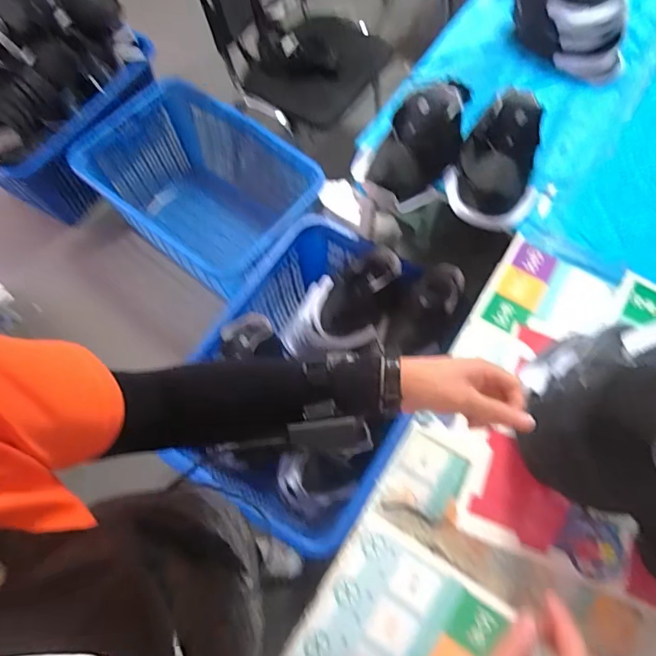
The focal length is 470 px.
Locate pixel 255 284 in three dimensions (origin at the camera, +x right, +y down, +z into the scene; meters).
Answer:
(-0.228, -0.137, 1.479)

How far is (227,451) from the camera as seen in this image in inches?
56.24

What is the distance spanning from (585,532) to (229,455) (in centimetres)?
97.3

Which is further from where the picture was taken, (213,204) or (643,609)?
(213,204)

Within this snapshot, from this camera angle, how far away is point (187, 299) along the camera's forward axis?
5.966ft

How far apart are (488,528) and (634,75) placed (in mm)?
1164

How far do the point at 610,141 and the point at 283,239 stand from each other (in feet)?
2.88

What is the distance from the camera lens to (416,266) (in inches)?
51.07

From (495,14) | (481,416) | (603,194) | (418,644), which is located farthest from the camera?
(495,14)

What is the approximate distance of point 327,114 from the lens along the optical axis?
1647 mm

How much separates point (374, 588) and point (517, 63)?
1.29 metres

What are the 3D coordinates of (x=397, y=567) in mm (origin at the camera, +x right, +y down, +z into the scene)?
(112, 385, 759)

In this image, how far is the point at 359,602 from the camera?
740 mm

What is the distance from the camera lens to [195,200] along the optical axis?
1927mm

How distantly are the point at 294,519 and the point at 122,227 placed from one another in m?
1.27

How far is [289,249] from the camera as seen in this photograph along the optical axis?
4.747 feet

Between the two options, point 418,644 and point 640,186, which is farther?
point 640,186

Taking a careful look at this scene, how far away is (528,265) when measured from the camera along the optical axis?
3.192ft

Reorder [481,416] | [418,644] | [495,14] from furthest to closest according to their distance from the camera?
[495,14] → [418,644] → [481,416]

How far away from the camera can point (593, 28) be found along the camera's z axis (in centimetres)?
111.3

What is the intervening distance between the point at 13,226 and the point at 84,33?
2.337 ft

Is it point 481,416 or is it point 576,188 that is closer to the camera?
point 481,416

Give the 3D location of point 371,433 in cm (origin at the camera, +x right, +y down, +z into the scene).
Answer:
(11.2, 27.5, 123.3)
